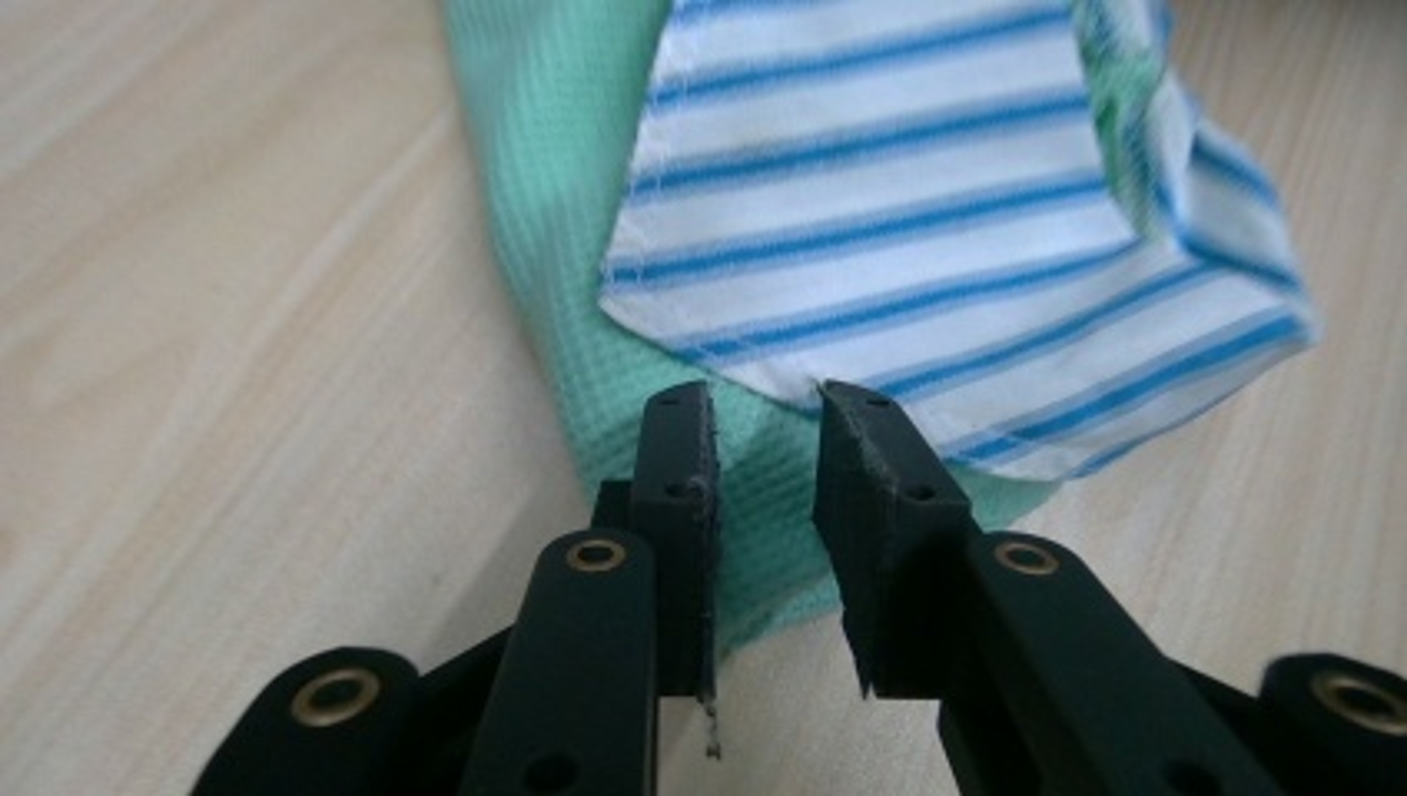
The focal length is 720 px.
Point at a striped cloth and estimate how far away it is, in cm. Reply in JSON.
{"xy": [877, 237], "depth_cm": 12.0}
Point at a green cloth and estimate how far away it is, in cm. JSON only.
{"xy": [555, 58], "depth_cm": 13.0}
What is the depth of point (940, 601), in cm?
7.2
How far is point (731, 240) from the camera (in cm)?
11.4
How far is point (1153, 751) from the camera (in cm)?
4.7
